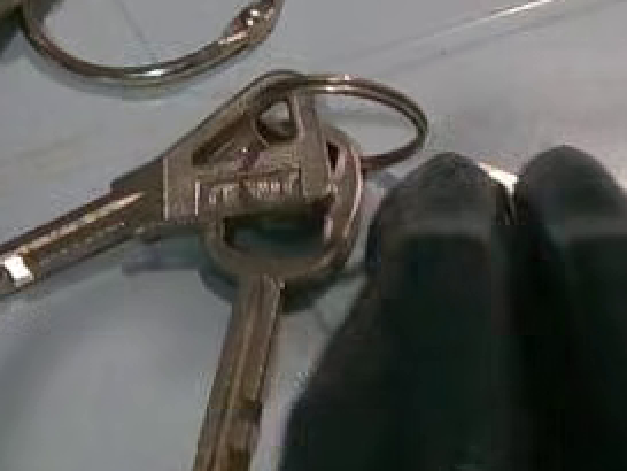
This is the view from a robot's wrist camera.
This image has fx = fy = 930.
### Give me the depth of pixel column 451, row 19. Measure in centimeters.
around 13.5 cm

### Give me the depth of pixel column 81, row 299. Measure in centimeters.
around 11.5 cm

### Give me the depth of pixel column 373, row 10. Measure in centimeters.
around 13.7 cm

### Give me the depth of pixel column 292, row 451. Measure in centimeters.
around 8.2 cm

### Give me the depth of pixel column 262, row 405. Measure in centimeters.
around 10.5 cm

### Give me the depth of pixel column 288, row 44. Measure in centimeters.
around 13.5 cm

